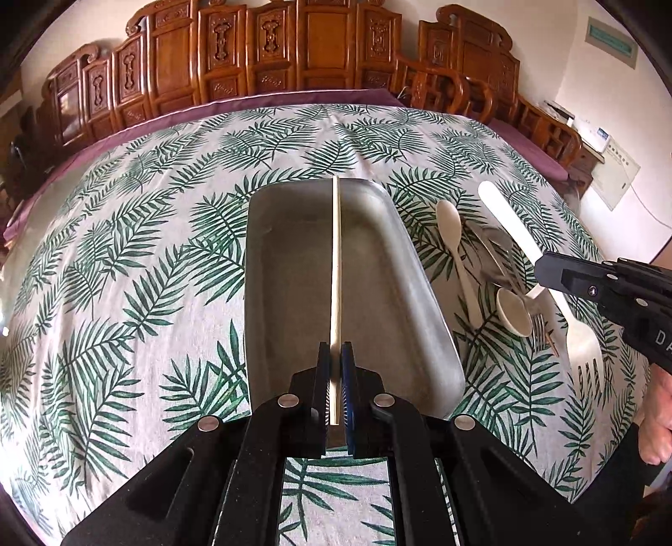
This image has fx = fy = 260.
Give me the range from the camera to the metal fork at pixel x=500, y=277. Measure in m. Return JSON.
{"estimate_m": 0.245}
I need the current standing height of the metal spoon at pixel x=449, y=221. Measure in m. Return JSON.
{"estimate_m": 0.020}
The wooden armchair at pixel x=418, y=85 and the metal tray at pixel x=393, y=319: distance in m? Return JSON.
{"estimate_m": 1.010}
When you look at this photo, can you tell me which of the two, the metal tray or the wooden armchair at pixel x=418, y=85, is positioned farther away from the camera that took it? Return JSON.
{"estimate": "wooden armchair"}
